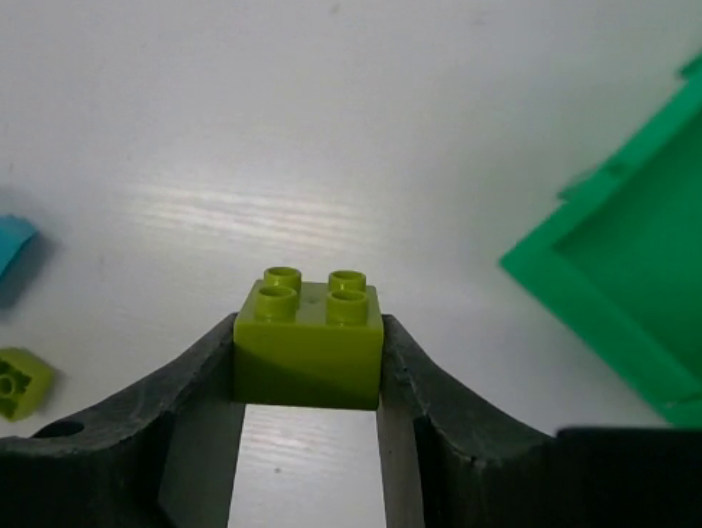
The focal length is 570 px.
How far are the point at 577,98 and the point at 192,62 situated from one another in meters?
0.221

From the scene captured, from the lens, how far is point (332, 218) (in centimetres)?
32.3

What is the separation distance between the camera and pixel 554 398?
309 mm

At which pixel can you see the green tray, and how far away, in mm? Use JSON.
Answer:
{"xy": [666, 276], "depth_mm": 302}

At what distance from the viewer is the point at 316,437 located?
1.060 ft

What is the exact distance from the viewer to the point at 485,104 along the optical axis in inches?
12.38

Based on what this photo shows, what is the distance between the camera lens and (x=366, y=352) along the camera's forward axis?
126 millimetres

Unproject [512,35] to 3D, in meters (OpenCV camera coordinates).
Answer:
(0.089, -0.126, 0.313)

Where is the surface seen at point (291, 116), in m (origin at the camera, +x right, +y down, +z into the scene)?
(-0.034, -0.085, 0.326)

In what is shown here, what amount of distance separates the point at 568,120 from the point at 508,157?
1.49 inches

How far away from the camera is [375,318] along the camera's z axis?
0.436 feet

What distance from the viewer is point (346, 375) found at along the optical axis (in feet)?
0.417

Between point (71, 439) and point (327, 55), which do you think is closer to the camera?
point (71, 439)

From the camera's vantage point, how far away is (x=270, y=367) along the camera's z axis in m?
0.127

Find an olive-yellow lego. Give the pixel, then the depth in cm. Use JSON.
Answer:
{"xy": [309, 323], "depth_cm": 12.6}

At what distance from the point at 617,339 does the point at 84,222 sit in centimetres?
30.2

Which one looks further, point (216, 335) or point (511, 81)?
point (511, 81)

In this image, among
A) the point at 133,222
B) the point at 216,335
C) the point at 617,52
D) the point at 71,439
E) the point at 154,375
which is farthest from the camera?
the point at 133,222

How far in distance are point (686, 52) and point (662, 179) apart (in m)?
0.069
